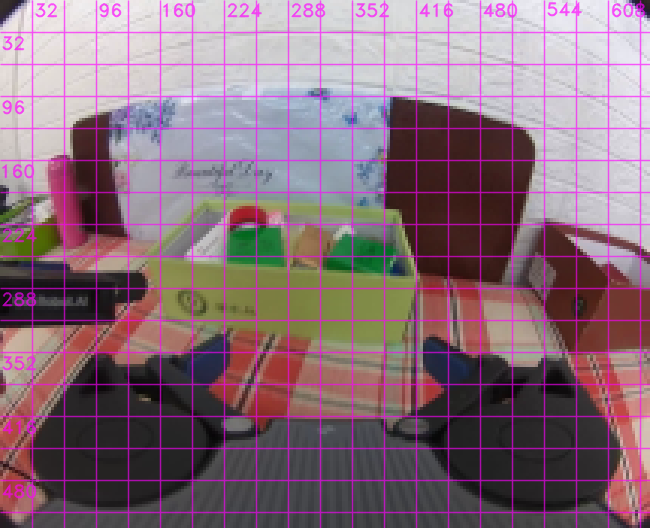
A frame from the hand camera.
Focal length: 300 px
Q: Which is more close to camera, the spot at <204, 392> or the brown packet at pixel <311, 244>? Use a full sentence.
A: Measured from the camera, the closer of the spot at <204, 392> and the brown packet at pixel <311, 244> is the spot at <204, 392>.
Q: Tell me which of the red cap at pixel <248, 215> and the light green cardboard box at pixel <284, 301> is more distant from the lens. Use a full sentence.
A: Comparing the light green cardboard box at pixel <284, 301> and the red cap at pixel <248, 215>, the more distant object is the red cap.
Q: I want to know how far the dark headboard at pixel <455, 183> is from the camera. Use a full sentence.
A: The dark headboard at pixel <455, 183> sits 0.371 metres from the camera.
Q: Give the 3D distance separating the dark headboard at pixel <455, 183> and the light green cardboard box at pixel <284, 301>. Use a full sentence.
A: Measured point to point, the dark headboard at pixel <455, 183> and the light green cardboard box at pixel <284, 301> are 0.270 metres apart.
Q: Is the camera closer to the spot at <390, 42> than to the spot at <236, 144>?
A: yep
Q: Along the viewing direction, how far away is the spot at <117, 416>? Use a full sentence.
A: From the viewpoint of this photo, the spot at <117, 416> is 0.049 metres away.
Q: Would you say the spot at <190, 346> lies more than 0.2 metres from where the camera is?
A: yep
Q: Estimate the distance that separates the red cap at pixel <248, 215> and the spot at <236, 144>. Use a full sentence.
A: The segment joining the red cap at pixel <248, 215> and the spot at <236, 144> has a length of 0.125 metres.
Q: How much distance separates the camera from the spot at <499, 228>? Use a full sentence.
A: The z-distance from the camera to the spot at <499, 228> is 0.386 metres.
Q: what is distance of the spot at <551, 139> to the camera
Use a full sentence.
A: Relative to the camera, the spot at <551, 139> sits at a depth of 0.327 metres.
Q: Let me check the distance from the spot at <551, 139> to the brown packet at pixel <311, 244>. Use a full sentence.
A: The real-world distance between the spot at <551, 139> and the brown packet at pixel <311, 244> is approximately 0.385 metres.
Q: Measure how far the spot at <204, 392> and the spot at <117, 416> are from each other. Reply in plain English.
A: Straight-line distance, the spot at <204, 392> to the spot at <117, 416>: 0.025 metres.
